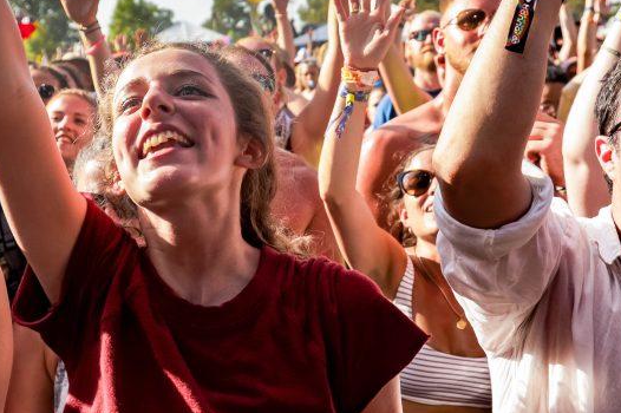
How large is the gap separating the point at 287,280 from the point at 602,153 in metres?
0.81

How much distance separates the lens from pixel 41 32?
31254 millimetres

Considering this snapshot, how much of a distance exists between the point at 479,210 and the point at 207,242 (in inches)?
22.7

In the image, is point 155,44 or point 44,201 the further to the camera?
point 155,44

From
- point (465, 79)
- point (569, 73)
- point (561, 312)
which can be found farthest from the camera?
point (569, 73)

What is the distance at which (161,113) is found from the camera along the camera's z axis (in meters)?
1.94

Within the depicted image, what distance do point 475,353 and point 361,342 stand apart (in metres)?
1.07

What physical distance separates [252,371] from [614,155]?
94 centimetres

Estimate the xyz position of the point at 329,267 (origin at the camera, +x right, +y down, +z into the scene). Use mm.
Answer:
(37, 122, 1960)

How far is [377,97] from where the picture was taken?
781 cm

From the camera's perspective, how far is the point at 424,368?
2753mm

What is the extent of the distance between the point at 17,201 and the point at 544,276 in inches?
39.6

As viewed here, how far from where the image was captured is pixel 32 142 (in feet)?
5.67

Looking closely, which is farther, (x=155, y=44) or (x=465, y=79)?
(x=155, y=44)

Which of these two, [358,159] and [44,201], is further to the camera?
[358,159]

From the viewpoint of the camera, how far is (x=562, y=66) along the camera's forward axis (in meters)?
5.88

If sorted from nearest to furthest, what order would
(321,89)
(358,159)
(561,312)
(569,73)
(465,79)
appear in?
(465,79), (561,312), (358,159), (321,89), (569,73)

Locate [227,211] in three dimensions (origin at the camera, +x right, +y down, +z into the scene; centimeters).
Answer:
(-18, 1, 201)

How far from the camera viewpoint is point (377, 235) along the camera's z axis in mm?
3103

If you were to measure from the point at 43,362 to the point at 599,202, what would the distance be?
5.39 feet

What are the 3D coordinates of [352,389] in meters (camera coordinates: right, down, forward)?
(0.08, 0.35, 1.84)

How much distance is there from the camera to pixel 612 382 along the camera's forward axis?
193 centimetres

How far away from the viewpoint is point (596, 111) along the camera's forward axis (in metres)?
2.38
